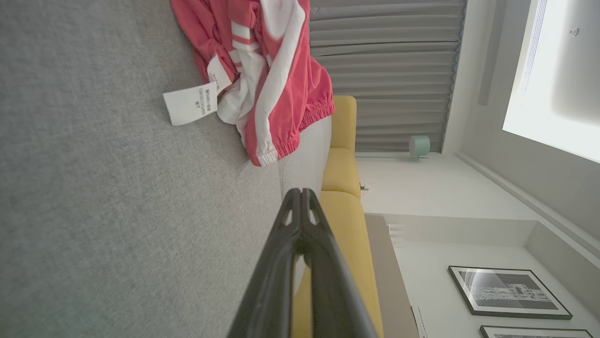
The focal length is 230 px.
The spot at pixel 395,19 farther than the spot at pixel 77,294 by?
The spot at pixel 395,19 is farther by 9.7 feet.
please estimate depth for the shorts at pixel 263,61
0.6 feet or so.
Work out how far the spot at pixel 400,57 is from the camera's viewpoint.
Somewhere near 10.6 feet.
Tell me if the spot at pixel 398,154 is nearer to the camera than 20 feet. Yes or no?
Yes.
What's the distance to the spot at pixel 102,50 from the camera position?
Roughly 0.4 feet.
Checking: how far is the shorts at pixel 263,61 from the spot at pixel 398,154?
That's roughly 12.6 feet.
